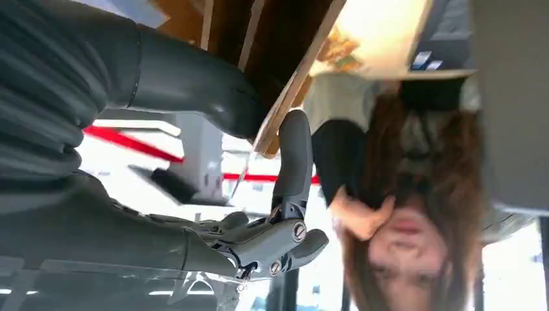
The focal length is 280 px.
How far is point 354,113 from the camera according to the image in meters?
0.520

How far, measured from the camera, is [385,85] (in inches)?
21.51

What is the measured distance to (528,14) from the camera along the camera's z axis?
0.639 feet

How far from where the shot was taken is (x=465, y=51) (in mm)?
401

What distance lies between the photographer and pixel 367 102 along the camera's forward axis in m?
0.529

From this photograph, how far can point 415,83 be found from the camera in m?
0.536

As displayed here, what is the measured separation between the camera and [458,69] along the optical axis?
0.452m
